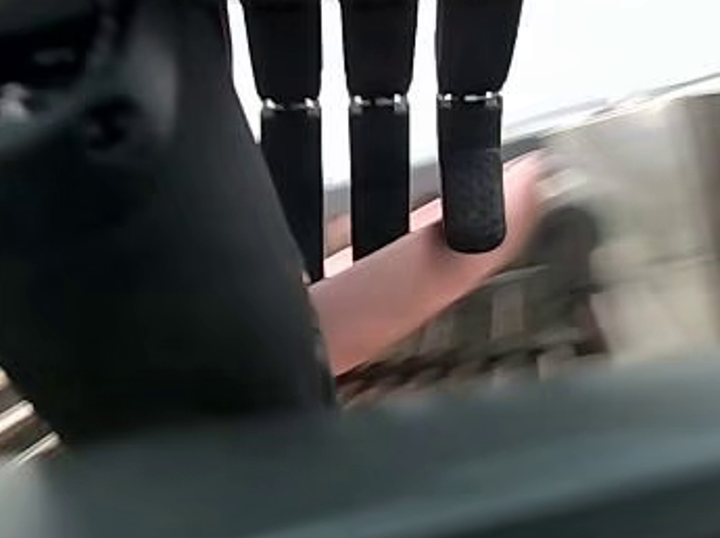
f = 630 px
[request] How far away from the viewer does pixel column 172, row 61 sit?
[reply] 5.3 centimeters.
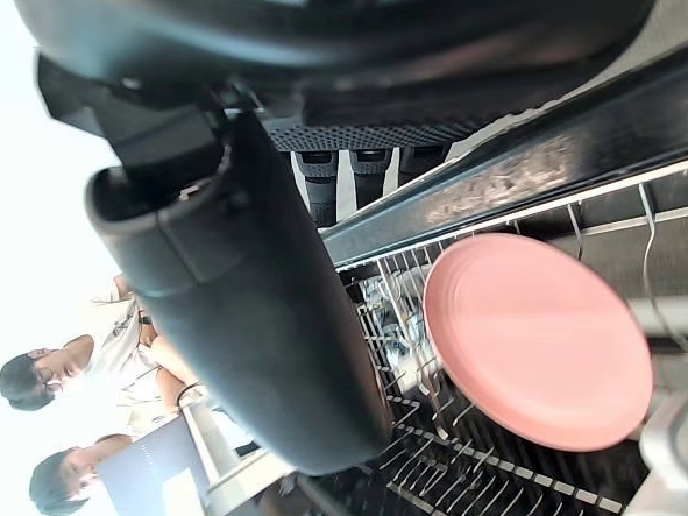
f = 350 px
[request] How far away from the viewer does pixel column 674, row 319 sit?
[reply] 21.2 centimeters.
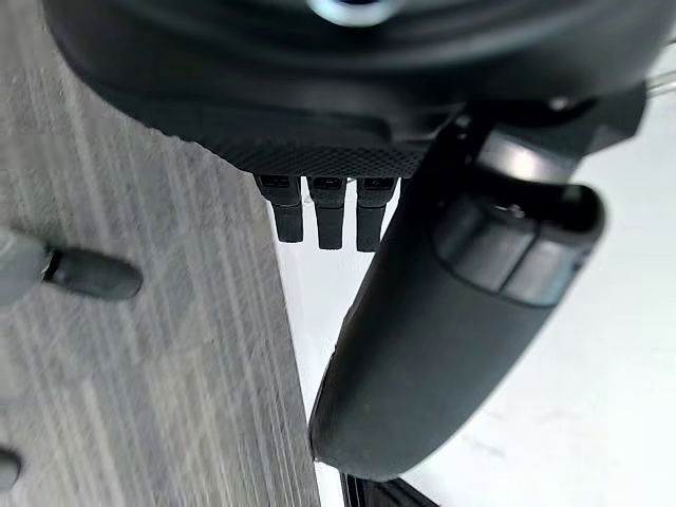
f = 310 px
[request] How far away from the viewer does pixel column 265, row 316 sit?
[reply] 67.1 centimeters.
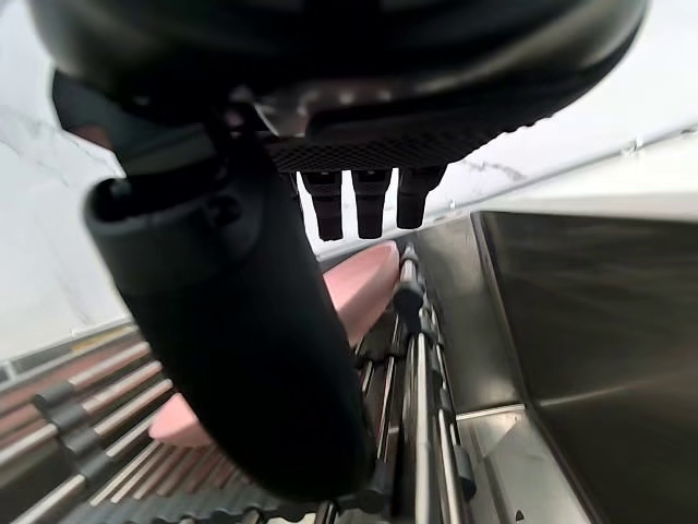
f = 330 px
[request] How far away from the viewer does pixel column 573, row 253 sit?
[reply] 17.1 centimeters.
